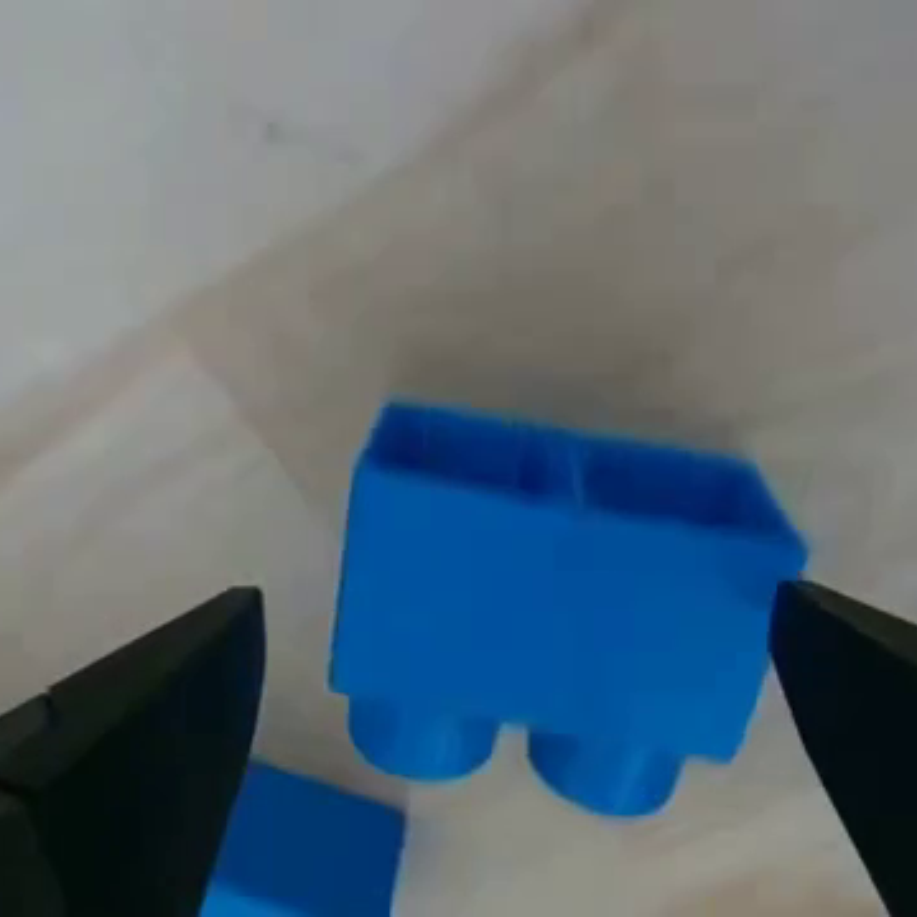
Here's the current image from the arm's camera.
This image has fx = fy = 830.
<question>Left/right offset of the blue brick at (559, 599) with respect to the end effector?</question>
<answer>The off-center distance of the blue brick at (559, 599) from the gripper centerline is 0.7 centimeters right.</answer>
